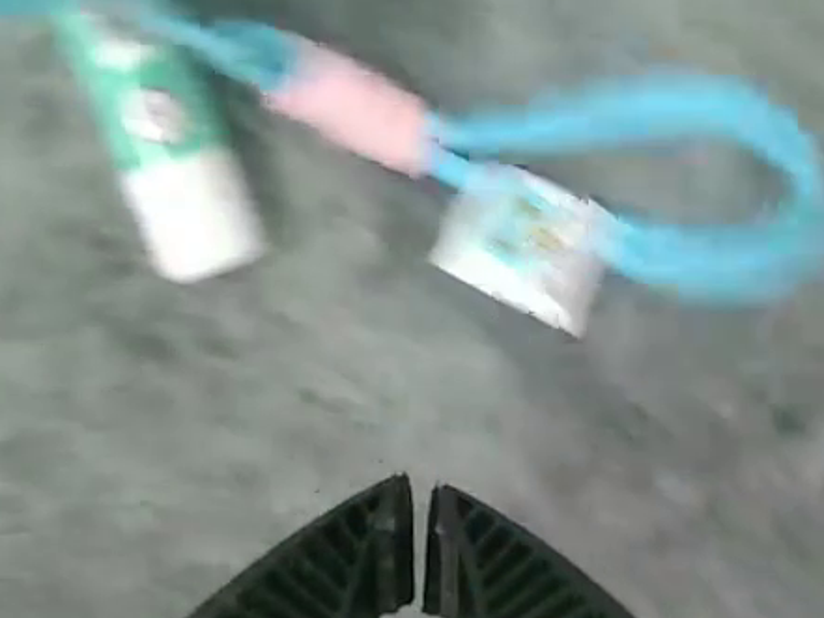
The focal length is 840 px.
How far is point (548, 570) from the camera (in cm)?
11.2
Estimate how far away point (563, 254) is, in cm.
18.5
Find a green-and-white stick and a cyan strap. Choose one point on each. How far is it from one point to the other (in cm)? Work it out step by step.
Green-and-white stick: at (172, 170), depth ≈ 15.6 cm
Cyan strap: at (712, 206), depth ≈ 18.9 cm
Offset in the image plane ≈ 10.9 cm
Depth offset = 18.9 − 15.6 = 3.3 cm
Total distance = √(offset in the image plane² + depth offset²) = √(10.9² + 3.3²) = 11.4 cm
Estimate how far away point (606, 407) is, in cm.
19.4
